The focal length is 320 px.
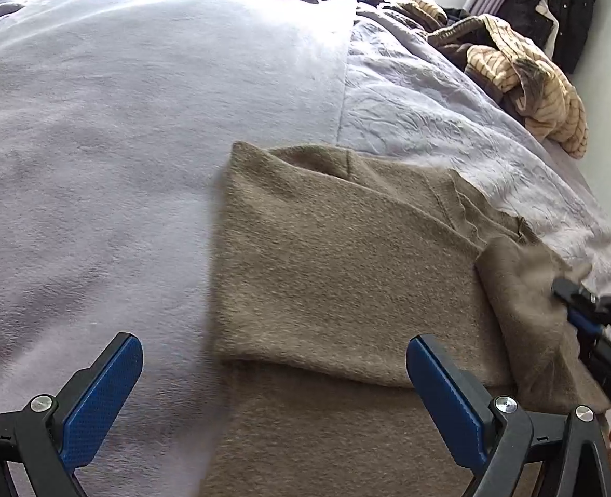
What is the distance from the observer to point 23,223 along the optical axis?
5.18 inches

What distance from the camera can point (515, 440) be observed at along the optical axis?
55 millimetres

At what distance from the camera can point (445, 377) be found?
8.5 centimetres

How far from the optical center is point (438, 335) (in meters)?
0.190

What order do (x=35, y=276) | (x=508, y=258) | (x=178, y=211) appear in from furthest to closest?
(x=508, y=258) > (x=178, y=211) > (x=35, y=276)

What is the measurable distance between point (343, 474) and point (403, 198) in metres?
0.199

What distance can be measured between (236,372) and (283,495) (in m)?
0.066

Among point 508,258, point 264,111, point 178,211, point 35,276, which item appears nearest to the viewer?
point 35,276

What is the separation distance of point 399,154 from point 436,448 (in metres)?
0.257

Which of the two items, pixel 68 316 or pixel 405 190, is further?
pixel 405 190

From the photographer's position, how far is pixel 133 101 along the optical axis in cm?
21.1

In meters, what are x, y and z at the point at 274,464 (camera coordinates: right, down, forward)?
(-0.012, 0.099, 0.122)

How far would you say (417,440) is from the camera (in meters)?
0.152

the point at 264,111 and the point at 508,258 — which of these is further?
the point at 264,111

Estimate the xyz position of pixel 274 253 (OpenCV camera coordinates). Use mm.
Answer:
(-17, 3, 176)

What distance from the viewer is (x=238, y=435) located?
12.3cm

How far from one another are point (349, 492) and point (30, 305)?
0.613 ft

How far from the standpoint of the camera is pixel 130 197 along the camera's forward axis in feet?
0.572

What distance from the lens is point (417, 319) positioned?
19.0 cm

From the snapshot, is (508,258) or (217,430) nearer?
(217,430)

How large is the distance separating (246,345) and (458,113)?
424 mm

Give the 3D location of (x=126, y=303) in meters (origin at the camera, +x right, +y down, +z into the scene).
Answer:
(-0.089, 0.028, 0.141)

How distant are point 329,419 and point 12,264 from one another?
190 mm
